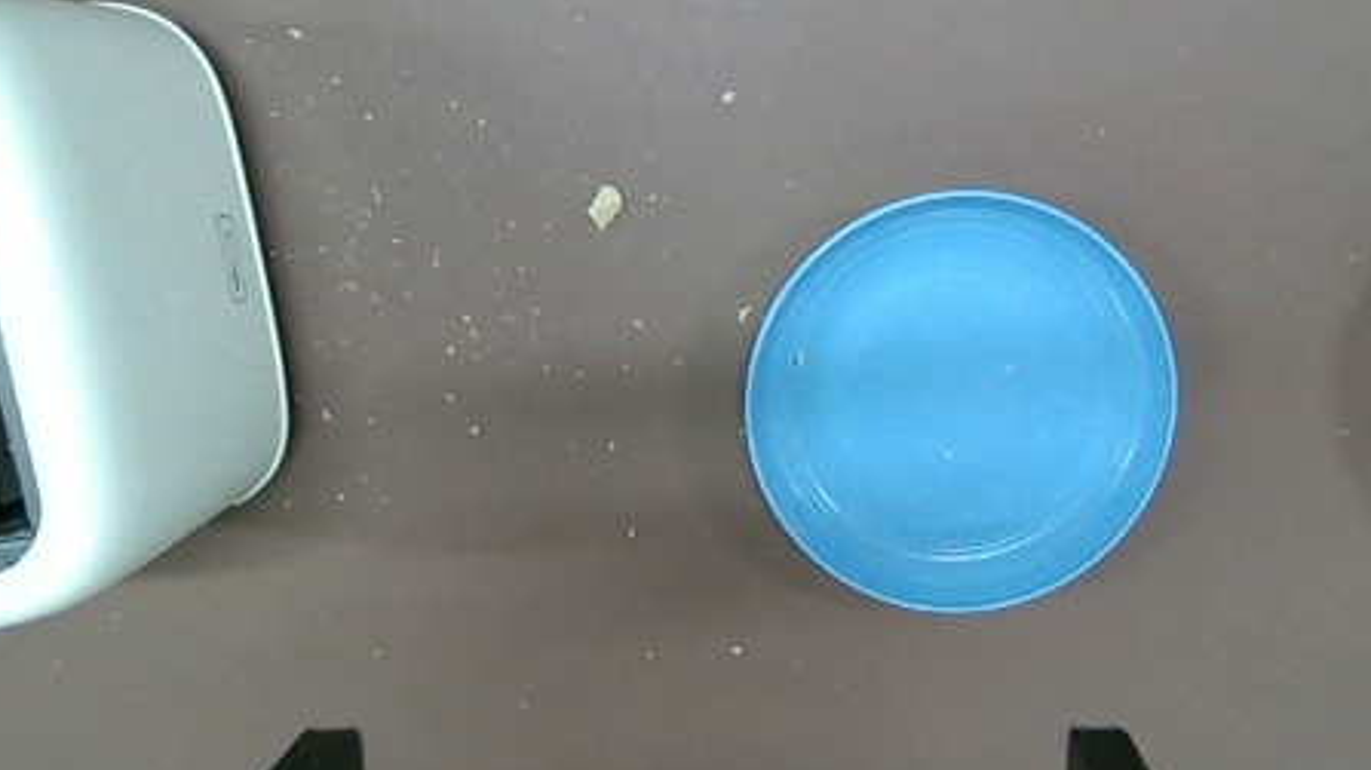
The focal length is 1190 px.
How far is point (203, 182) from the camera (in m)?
0.493
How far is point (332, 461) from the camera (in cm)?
56.6
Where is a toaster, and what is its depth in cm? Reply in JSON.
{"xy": [26, 176], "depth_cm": 38.6}
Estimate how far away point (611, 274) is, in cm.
55.4
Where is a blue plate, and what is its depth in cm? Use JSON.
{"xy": [958, 391], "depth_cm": 56.3}
